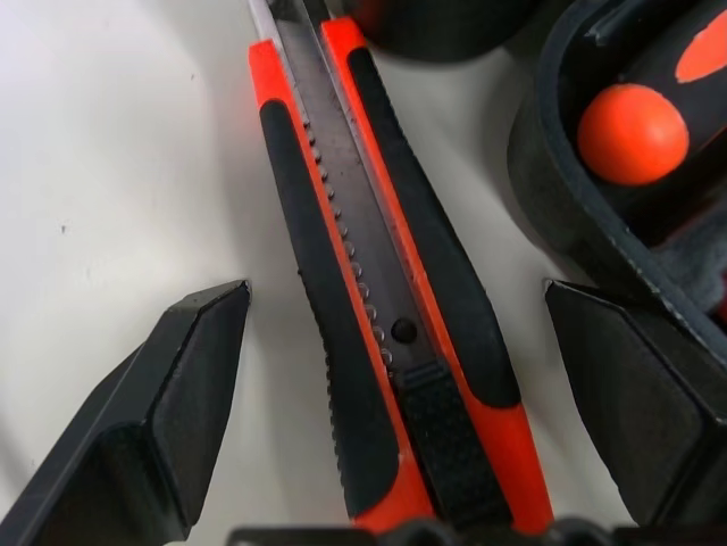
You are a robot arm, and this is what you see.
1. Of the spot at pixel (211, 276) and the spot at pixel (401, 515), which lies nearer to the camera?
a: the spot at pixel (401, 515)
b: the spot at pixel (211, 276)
a
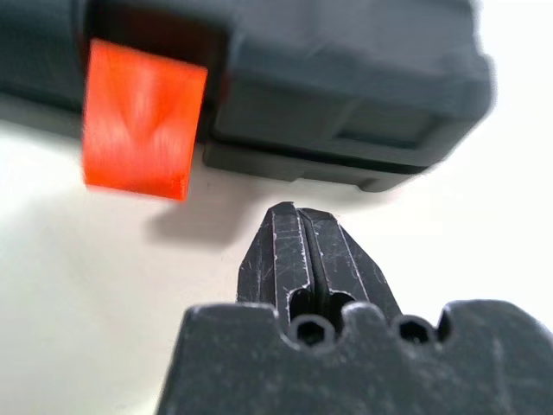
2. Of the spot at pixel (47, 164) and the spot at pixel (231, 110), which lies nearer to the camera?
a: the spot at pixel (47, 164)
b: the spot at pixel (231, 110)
b
